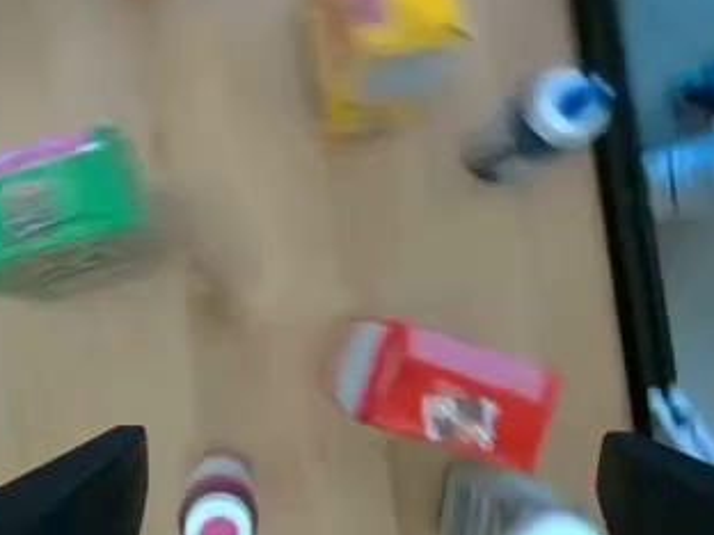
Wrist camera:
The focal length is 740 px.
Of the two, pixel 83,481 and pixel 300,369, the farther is pixel 300,369.
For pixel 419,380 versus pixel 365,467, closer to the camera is pixel 419,380.
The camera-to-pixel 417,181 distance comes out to 410 millimeters.
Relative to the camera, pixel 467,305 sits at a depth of 411 millimeters.
